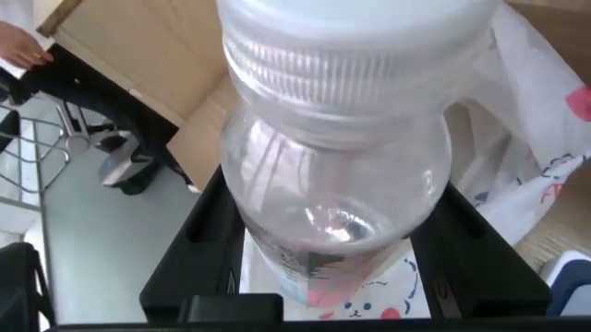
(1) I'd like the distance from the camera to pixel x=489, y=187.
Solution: ~10.8 inches
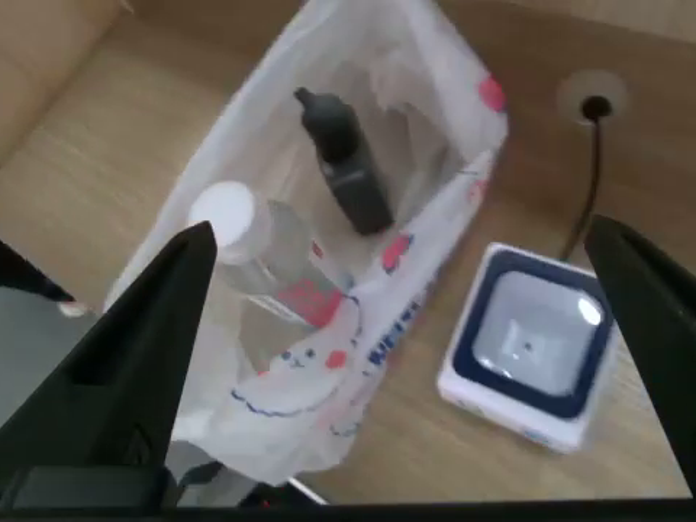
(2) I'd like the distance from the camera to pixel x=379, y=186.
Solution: ~14.1 inches
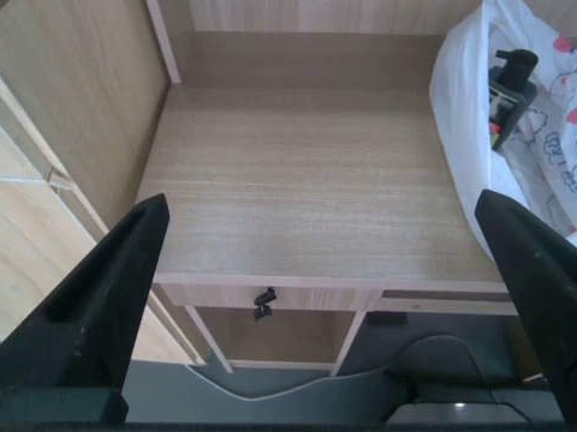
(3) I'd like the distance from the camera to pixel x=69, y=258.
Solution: ~19.6 inches
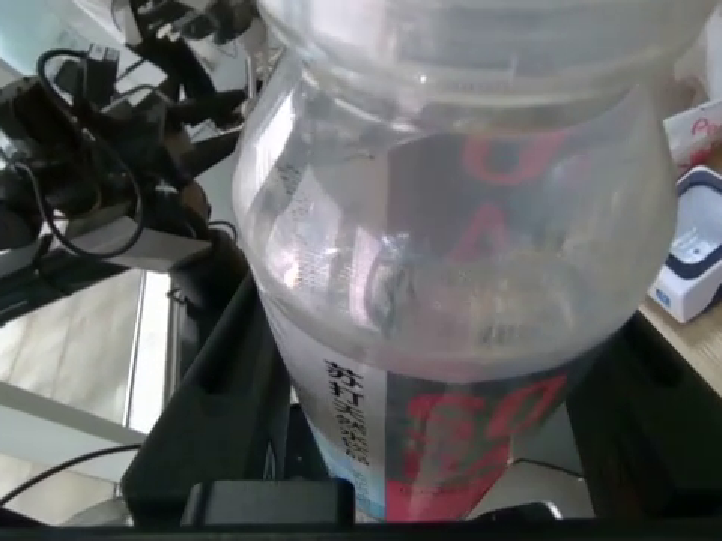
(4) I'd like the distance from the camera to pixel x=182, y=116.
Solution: ~20.2 inches
